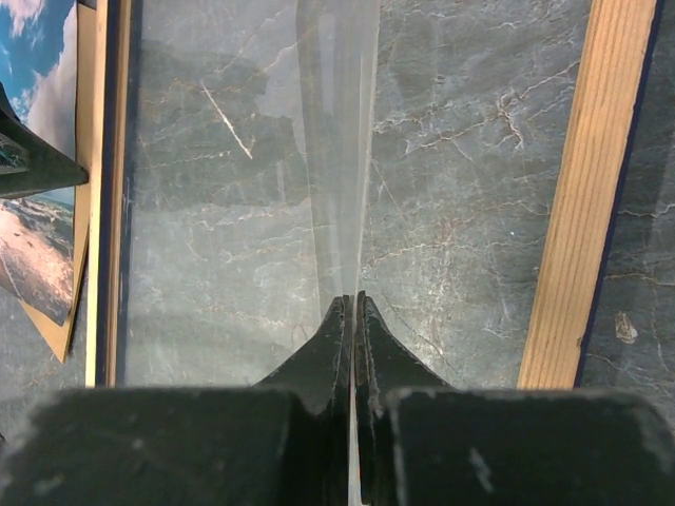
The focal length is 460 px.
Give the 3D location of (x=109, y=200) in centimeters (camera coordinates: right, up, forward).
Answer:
(-17.5, 4.0, 35.8)

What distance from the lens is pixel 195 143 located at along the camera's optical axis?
0.963ft

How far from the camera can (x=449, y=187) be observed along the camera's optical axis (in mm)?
187

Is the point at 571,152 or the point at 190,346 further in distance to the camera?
the point at 190,346

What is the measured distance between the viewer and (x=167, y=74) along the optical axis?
0.309 m

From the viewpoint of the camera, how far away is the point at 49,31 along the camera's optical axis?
413mm

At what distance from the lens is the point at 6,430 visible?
1.836ft

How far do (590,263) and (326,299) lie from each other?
124 millimetres

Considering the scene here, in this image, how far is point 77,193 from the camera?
393mm

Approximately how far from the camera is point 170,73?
307 millimetres

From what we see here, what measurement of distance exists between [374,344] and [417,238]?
0.106 m

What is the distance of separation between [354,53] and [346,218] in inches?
3.07

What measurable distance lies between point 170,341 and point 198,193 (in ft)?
0.353

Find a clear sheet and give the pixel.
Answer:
[336,158]

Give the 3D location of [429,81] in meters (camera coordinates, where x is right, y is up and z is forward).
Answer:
(0.039, 0.072, 0.190)

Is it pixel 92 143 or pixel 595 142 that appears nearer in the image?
pixel 595 142

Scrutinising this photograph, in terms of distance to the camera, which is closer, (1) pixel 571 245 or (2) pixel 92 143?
(1) pixel 571 245

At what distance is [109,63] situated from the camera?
1.128 ft
